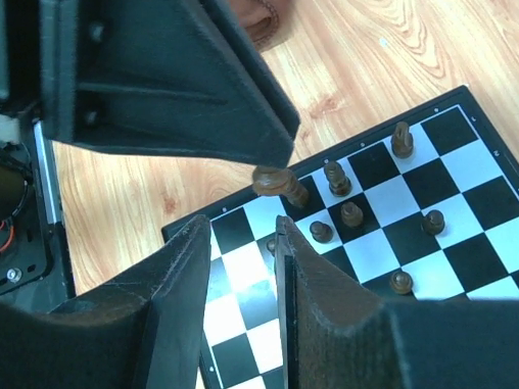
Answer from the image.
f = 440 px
Is 9.8cm more than the distance from the fingertips to the board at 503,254? (yes/no) -> no
How big is the sideways gap from the hand to the dark pawn at 433,220, and which way (centimetres)? No need to be exact. -> 12 to the right
